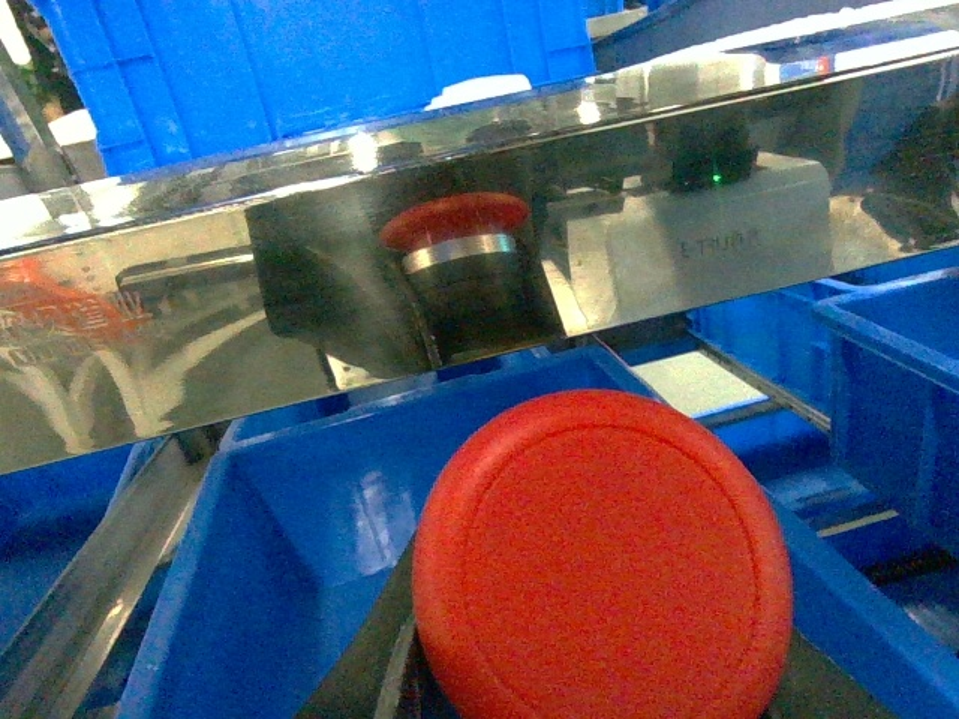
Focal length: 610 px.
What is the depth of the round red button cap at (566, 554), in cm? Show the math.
Actual size ≈ 4.0 cm
Edge pixels: (415, 554), (785, 554)
Size in pixels = 785 − 415 = 370 px
Depth = focal length × actual size ÷ size in pixels = 610 × 4.0 ÷ 370 = 6.6 cm
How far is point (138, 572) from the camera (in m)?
0.703
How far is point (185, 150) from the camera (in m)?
0.464
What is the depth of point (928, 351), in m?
0.453
